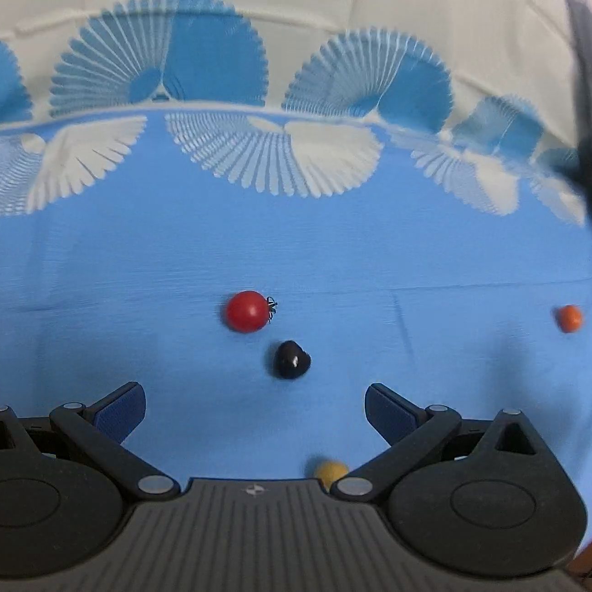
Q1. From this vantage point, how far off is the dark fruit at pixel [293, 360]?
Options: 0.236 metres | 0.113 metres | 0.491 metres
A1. 0.236 metres

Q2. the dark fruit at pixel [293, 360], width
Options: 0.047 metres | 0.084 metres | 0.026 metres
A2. 0.026 metres

